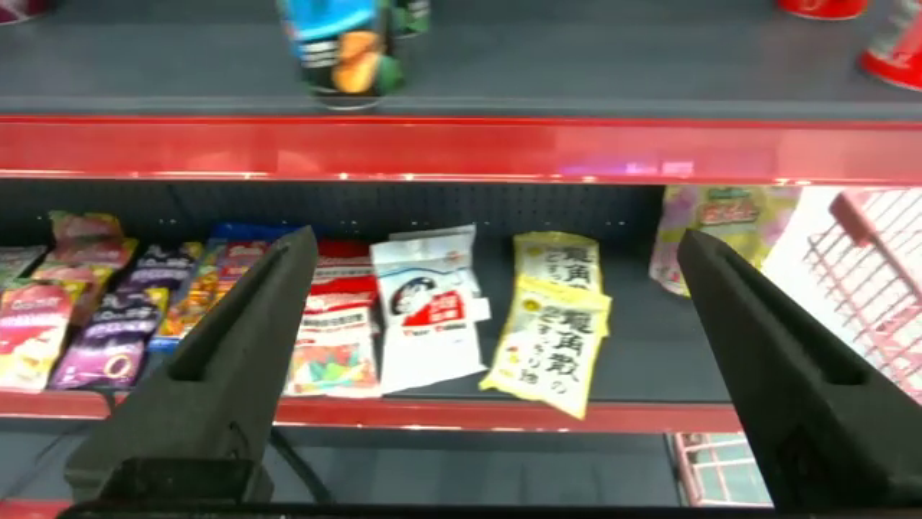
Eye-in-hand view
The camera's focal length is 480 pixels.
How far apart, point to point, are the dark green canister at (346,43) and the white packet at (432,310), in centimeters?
Around 42.4 cm.
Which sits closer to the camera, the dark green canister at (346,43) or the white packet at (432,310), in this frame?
The dark green canister.
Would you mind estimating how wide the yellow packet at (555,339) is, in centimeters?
Around 12.1 cm.
